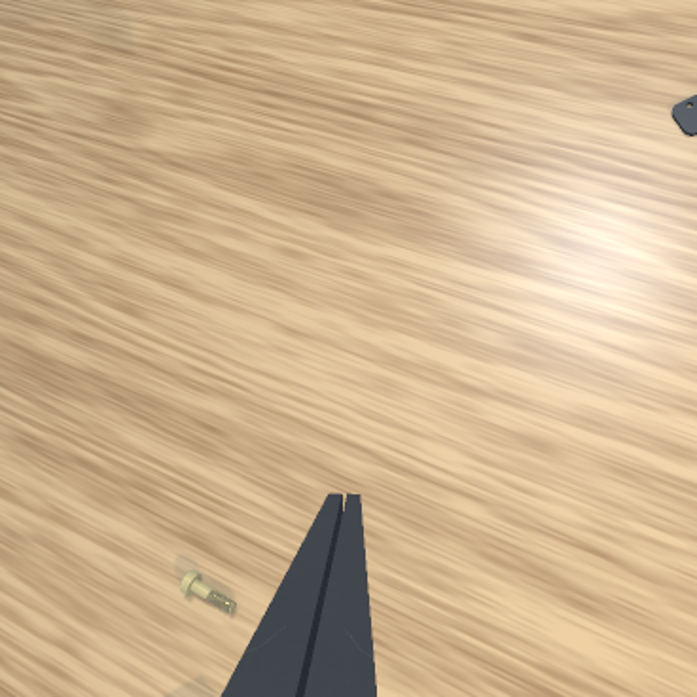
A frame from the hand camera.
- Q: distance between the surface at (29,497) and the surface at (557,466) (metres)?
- 0.287 m
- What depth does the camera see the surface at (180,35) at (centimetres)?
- 46.9 cm
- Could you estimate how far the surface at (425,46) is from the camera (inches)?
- 16.2 in
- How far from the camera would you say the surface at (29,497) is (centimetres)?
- 41.0 cm
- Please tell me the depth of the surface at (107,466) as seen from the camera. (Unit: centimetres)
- 40.1 cm
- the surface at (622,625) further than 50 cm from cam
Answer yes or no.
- No
